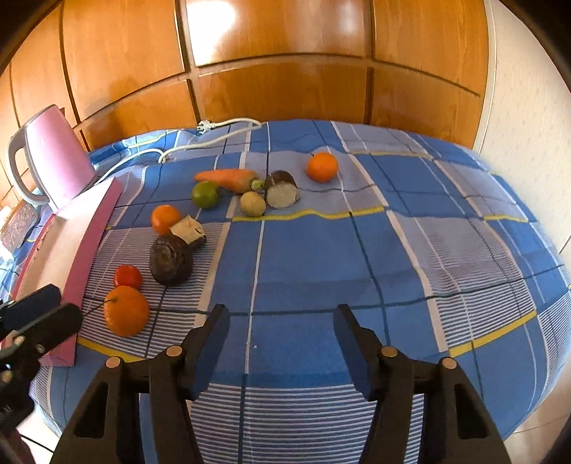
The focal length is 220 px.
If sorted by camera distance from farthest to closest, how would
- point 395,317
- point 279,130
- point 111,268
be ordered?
1. point 279,130
2. point 111,268
3. point 395,317

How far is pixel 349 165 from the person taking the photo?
0.955 ft

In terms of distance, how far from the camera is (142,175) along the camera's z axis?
0.303 meters

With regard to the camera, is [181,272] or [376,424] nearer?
[376,424]

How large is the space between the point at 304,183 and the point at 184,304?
196 mm

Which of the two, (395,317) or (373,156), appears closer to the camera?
(395,317)

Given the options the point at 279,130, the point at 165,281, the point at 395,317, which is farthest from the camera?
the point at 279,130

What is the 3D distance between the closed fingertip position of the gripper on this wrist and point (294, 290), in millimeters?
37

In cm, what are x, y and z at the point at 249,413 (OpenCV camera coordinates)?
(-1.9, 9.8, 10.3)

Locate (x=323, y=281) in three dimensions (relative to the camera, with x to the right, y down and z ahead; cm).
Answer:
(3.4, 2.5, 16.8)

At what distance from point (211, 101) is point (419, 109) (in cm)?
50.0

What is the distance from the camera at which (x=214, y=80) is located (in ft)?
1.164

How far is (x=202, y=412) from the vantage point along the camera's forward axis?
10.3 cm

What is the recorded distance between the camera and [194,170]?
301 mm

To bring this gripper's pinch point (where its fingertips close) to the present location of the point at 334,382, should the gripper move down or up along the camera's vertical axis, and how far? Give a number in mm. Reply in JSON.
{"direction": "down", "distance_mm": 45}

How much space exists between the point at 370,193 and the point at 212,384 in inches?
9.63

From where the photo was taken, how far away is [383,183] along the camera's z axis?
0.854 feet

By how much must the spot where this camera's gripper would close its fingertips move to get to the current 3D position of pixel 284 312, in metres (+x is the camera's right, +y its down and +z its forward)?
(0.002, 0.008, 0.022)

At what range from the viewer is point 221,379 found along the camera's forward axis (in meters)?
0.119

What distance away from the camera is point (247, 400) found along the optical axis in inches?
4.29

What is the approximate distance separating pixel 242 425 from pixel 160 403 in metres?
0.077

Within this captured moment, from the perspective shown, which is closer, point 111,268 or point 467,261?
point 467,261

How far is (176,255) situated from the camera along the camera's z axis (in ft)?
0.531

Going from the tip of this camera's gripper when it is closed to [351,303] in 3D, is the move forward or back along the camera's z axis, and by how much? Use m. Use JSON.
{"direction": "forward", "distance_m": 0.021}

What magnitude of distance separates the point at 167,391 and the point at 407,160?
0.402 meters

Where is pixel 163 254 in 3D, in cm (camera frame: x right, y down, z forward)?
(-9.6, 0.4, 16.3)

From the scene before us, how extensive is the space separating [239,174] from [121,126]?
45.8 centimetres
